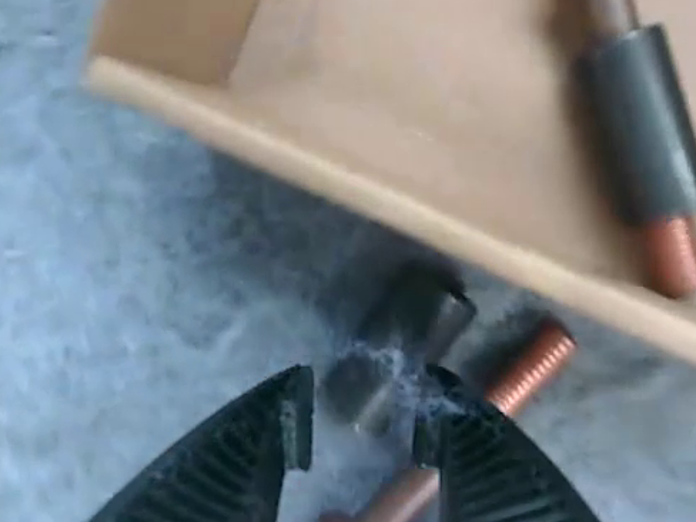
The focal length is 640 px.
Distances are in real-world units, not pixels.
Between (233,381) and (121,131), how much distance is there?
0.063m

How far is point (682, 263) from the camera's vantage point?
0.121 meters

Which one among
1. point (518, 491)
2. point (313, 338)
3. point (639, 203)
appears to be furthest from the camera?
point (313, 338)

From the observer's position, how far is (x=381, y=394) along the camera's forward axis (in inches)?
5.03

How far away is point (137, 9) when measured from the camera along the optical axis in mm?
101

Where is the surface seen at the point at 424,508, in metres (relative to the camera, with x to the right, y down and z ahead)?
(0.017, 0.054, 0.139)

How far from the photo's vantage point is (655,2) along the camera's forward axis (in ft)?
0.410

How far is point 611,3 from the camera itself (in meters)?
0.113

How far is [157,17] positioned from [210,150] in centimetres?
4.2

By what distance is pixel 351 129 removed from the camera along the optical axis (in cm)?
13.8

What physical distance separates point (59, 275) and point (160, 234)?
0.090 feet

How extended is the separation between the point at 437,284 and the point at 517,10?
0.058m

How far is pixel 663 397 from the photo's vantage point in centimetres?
13.3

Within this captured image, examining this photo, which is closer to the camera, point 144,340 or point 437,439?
point 437,439

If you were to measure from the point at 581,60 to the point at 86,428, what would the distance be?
0.137 meters

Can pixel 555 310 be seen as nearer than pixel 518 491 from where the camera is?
No

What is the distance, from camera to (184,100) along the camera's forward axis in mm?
93

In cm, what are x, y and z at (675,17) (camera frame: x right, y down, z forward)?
(6.4, -4.7, 12.5)

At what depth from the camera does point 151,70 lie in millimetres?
110

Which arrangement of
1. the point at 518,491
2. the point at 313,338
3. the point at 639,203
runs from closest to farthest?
the point at 518,491, the point at 639,203, the point at 313,338

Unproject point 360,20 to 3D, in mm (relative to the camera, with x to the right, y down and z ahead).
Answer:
(3, -50, 135)

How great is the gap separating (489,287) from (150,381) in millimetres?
82

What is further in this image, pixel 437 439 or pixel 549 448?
pixel 549 448
